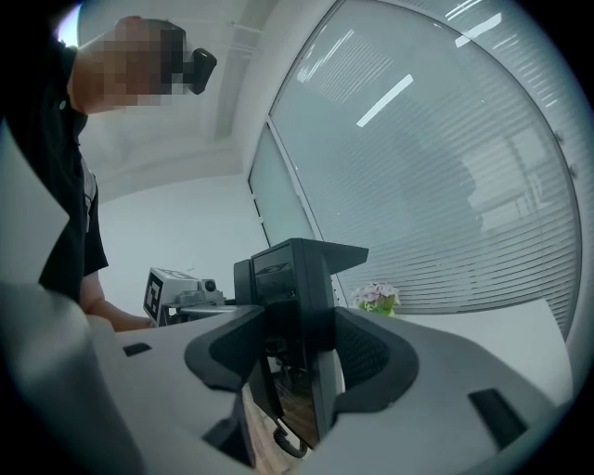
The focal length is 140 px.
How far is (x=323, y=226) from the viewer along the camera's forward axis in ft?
2.715

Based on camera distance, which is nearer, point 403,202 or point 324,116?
point 403,202

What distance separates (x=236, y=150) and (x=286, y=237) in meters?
1.825

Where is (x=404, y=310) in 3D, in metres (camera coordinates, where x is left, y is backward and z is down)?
(-0.489, -0.511, 0.335)

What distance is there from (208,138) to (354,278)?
9.063 feet

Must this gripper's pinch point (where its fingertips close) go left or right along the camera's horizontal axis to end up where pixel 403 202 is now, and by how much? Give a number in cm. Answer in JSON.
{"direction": "right", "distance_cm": 40.3}

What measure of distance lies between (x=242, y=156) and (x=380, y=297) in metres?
2.167

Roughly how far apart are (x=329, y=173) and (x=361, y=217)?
0.930ft

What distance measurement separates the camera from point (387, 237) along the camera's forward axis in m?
0.534

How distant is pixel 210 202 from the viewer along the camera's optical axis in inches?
60.39

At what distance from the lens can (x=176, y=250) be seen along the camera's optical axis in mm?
1232

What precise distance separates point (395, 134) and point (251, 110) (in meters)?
1.566

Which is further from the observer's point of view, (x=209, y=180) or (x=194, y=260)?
(x=209, y=180)

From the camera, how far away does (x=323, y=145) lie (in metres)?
0.665

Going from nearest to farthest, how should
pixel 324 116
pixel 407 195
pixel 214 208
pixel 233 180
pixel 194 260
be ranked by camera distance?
pixel 407 195, pixel 324 116, pixel 194 260, pixel 214 208, pixel 233 180

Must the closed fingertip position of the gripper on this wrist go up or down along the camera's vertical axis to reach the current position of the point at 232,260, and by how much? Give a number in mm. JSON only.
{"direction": "down", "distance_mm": 202}

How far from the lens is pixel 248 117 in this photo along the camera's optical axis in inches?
51.46

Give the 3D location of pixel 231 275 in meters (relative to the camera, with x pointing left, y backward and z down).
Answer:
(0.732, -1.435, 0.415)

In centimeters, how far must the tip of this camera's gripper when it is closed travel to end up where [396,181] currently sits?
57.3

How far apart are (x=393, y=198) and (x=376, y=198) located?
0.247 ft

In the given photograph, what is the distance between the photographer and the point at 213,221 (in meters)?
1.497

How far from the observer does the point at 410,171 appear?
1.284ft

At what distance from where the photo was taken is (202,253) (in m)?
1.355

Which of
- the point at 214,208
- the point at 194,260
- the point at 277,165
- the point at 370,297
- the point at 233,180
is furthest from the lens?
the point at 233,180

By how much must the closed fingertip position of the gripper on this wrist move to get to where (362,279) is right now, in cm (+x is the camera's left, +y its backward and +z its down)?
(-34.8, -58.1, 17.0)

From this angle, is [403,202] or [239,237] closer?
[403,202]

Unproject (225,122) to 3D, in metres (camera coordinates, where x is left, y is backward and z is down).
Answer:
(1.207, -1.782, -1.905)
